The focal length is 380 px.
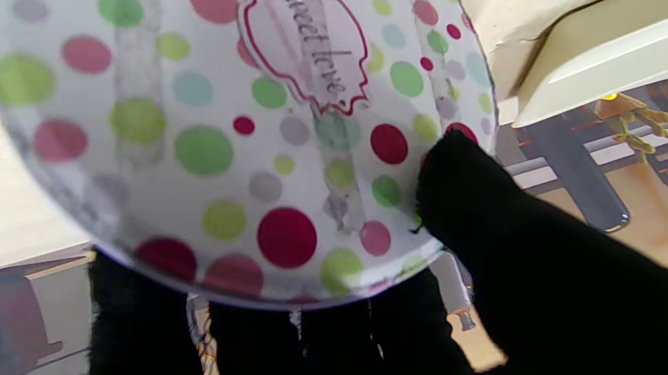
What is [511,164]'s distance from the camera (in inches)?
24.28

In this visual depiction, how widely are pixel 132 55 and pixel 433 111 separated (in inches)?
3.52

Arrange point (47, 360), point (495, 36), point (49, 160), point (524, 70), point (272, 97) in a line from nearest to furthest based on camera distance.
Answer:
1. point (49, 160)
2. point (272, 97)
3. point (495, 36)
4. point (524, 70)
5. point (47, 360)

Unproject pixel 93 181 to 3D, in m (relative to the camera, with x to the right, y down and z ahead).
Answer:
(-0.050, -0.001, 0.080)

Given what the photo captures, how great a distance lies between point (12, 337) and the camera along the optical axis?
1.612ft

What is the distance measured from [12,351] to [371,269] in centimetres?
59.5

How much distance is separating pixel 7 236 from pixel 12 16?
418 mm

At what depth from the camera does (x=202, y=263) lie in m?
0.085

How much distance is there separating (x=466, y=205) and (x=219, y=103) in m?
0.065

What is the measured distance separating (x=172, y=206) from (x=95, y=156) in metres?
0.019

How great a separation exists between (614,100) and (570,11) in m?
0.533

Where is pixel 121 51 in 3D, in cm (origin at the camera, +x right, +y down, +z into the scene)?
(-5.0, -3.2, 9.0)

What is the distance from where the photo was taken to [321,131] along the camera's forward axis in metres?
0.107

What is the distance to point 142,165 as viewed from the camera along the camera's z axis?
85mm

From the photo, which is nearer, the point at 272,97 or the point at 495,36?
the point at 272,97

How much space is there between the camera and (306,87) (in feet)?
0.359

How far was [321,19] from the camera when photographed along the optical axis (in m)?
0.118

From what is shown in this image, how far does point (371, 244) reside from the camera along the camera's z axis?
10.4 centimetres

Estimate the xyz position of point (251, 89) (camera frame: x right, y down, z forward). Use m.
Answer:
(-0.022, -0.026, 0.101)

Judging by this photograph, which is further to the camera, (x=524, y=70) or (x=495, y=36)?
(x=524, y=70)

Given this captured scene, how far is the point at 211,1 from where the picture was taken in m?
0.103

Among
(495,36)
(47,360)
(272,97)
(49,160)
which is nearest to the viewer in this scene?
(49,160)

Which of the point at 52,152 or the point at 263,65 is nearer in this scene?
the point at 52,152
